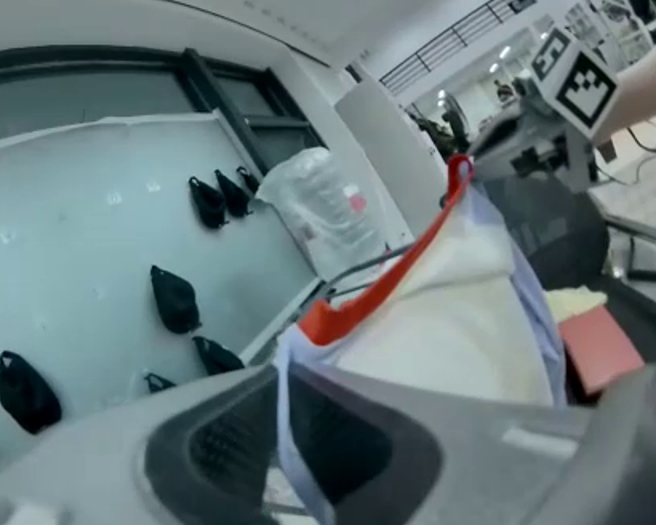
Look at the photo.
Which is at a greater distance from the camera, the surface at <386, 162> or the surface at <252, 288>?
surface at <386, 162>

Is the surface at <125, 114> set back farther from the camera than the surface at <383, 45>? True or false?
False

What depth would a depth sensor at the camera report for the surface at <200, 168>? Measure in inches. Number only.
40.7

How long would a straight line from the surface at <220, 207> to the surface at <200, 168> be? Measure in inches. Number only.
10.7

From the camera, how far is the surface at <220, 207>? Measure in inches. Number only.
38.7

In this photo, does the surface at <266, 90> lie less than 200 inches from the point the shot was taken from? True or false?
True

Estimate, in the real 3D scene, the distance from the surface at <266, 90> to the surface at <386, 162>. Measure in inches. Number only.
51.8

